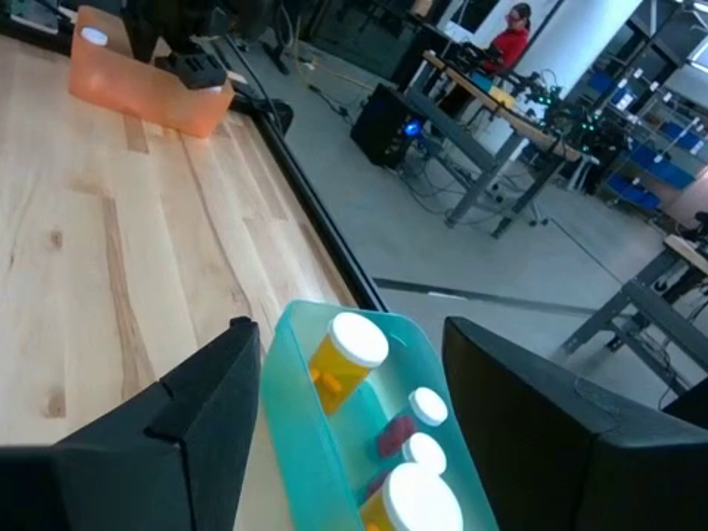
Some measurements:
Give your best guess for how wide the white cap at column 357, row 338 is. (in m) The white cap at column 357, row 338: about 0.044 m.
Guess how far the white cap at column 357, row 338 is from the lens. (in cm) 34.0 cm from the camera.
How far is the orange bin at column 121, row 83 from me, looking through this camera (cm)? The orange bin at column 121, row 83 sits about 53.7 cm away.
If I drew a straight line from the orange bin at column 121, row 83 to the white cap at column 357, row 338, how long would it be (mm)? approx 405 mm
